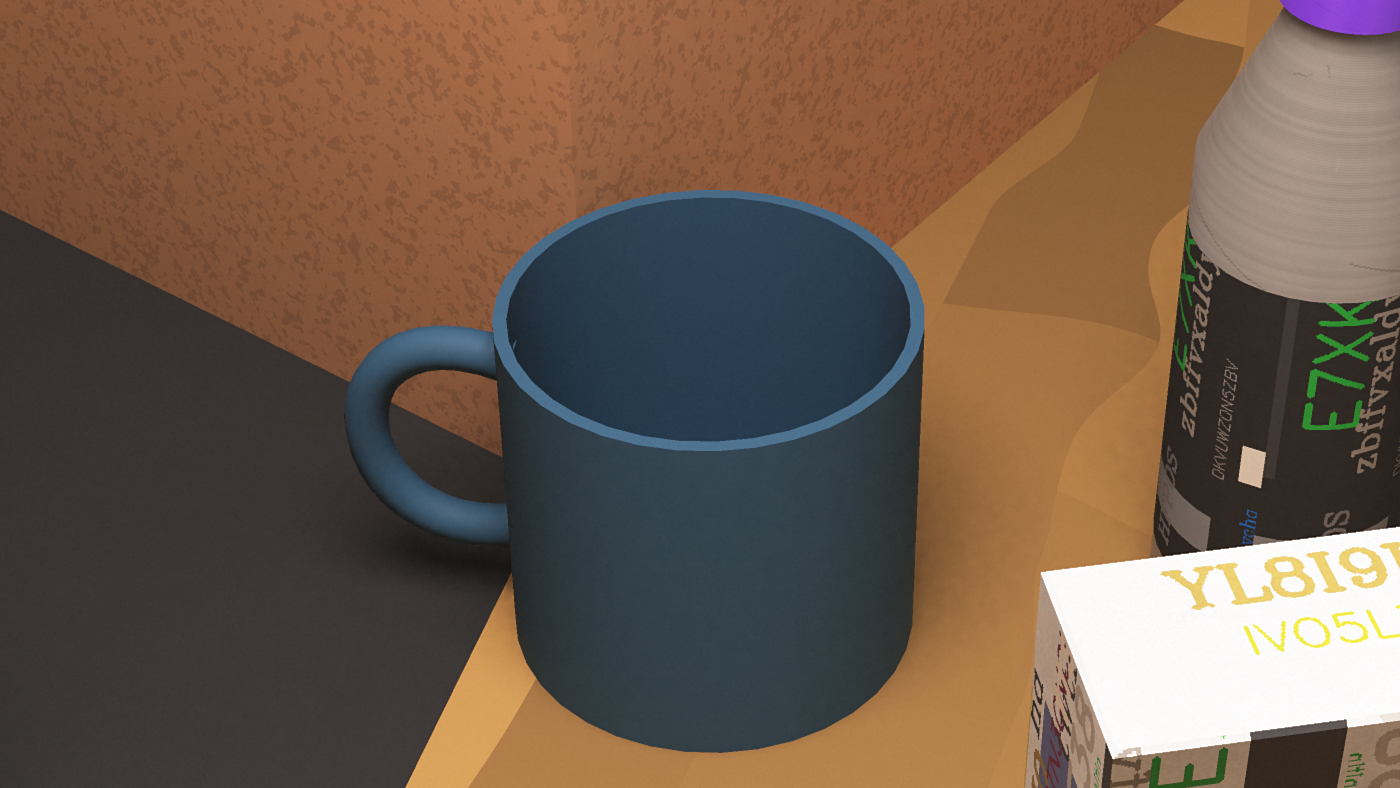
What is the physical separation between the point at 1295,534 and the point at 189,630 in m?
0.25

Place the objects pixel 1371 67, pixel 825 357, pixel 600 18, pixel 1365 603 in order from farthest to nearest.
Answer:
pixel 825 357, pixel 600 18, pixel 1371 67, pixel 1365 603

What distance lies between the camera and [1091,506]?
67.4cm

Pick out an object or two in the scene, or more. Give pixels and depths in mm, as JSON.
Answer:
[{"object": "mug", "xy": [690, 535], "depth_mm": 573}]

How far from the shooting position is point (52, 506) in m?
0.68

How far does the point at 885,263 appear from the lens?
609 millimetres

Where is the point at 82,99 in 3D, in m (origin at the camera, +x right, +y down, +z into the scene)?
(-0.159, -0.076, 0.724)

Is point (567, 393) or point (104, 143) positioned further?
point (104, 143)

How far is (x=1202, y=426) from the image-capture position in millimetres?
603

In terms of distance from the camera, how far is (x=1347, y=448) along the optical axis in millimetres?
592

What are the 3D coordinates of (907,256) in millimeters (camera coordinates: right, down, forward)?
(56, -37, 754)

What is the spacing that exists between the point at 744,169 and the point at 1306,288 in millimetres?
161

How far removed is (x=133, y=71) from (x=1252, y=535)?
29.9 centimetres

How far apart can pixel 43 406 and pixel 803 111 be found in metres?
0.20

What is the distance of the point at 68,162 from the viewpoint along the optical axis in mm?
744

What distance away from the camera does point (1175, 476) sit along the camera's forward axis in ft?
2.03

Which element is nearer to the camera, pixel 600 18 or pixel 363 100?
pixel 600 18

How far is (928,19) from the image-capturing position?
726 mm
